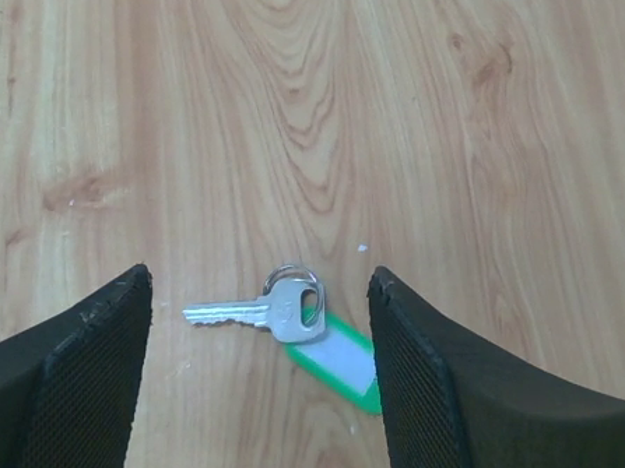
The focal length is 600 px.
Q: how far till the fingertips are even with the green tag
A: 1.4 centimetres
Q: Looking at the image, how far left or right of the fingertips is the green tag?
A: 2.4 centimetres to the right
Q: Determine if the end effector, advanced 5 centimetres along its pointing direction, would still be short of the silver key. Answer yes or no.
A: No
